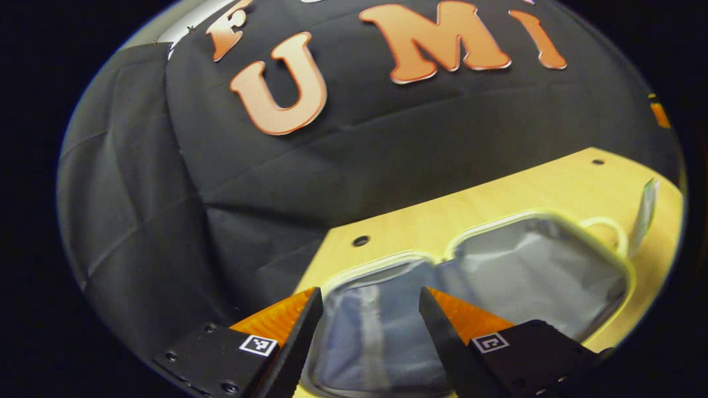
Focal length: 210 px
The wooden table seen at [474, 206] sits 0.505 meters from the camera.
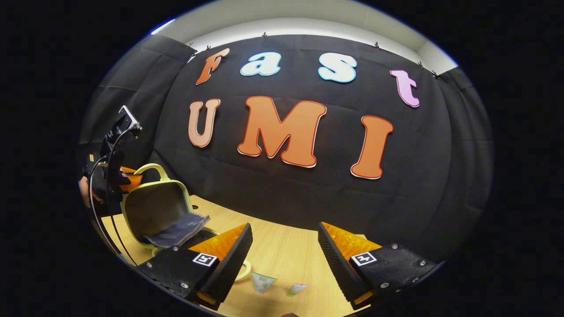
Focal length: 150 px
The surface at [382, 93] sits 0.403 meters from the camera.
